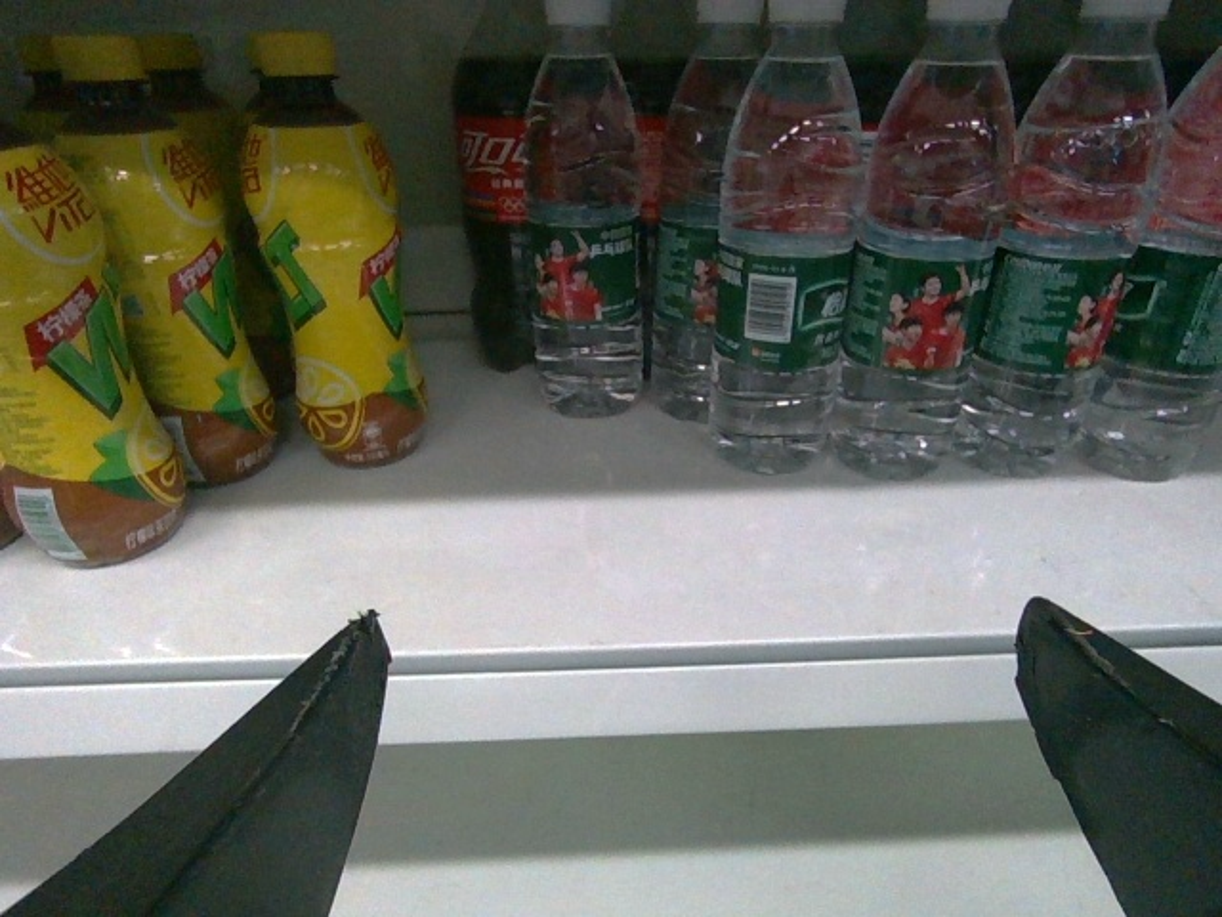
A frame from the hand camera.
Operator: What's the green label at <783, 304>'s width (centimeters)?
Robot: 5.8cm
